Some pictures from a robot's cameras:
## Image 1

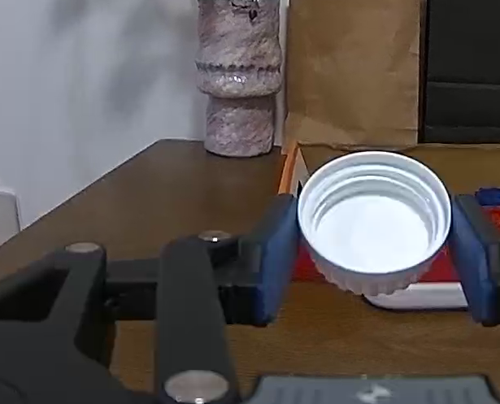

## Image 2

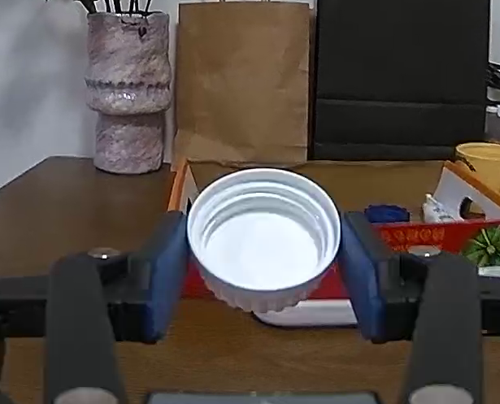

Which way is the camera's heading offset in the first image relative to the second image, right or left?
Left.
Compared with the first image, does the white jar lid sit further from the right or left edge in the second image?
Right.
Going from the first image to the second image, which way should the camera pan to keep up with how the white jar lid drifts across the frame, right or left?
Left.
